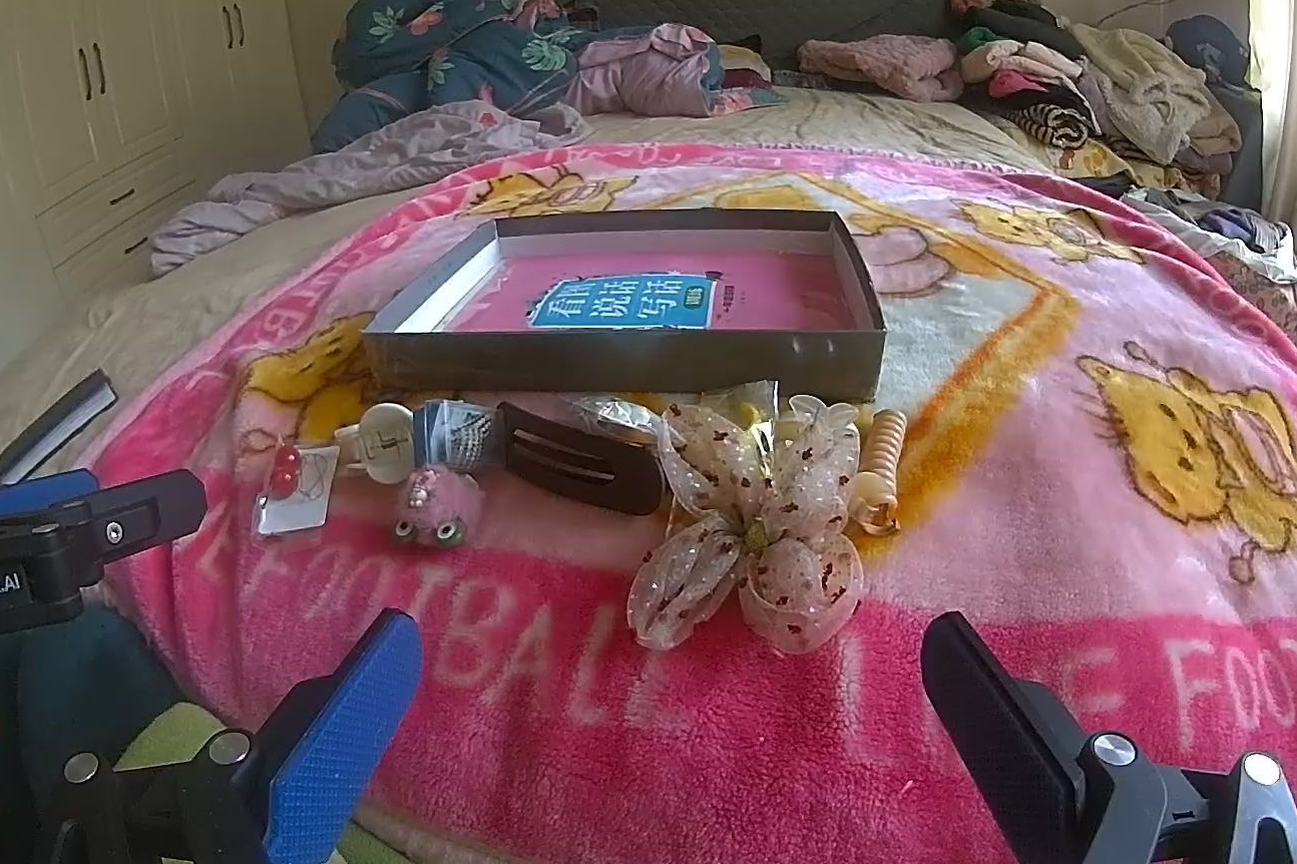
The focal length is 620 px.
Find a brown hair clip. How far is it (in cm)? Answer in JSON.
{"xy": [578, 466], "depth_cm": 28.4}
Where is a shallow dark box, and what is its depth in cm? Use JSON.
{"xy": [478, 266], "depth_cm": 48.5}
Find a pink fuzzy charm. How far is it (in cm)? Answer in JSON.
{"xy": [438, 506], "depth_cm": 25.6}
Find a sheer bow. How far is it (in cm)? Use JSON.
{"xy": [754, 536], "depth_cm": 23.7}
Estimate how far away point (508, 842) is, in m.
0.191
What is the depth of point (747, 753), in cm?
19.3
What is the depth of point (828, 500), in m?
0.229
